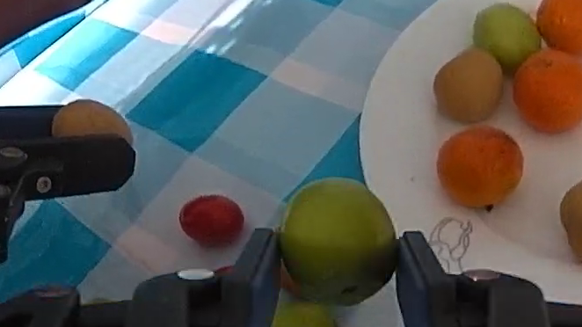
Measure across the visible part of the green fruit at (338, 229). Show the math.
Actual size ≈ 2.8 cm
Edge pixels: (338, 178), (338, 304)
Size in pixels = 304 − 178 = 126 px
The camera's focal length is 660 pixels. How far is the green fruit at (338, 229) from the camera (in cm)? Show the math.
Depth = focal length × actual size / size in pixels = 660 × 2.8 / 126 = 14.7 cm
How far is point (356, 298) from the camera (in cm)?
13.9
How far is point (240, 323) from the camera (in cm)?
9.3
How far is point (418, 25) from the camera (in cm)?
30.9
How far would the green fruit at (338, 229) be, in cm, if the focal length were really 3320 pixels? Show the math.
Depth = focal length × actual size / size in pixels = 3320 × 2.8 / 126 = 73.8 cm
